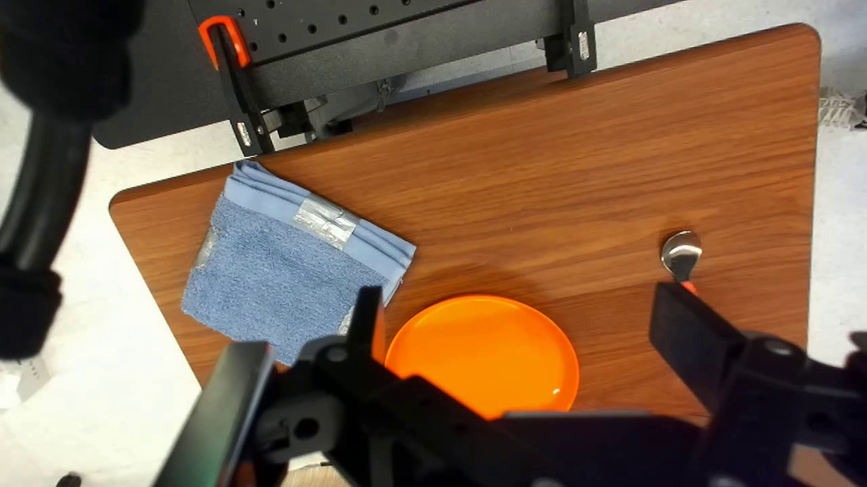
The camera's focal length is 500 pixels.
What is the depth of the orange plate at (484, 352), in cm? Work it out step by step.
Actual size ≈ 17.9 cm
Edge pixels: (413, 316), (577, 393)
Size in the image = √((577 − 413)² + (393 − 316)²) = 181 px
Distance from the camera = focal length × actual size ÷ size in the image = 500 × 17.9 ÷ 181 = 49.4 cm
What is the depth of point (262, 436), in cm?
8.9
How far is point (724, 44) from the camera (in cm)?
36.7
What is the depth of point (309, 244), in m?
0.42
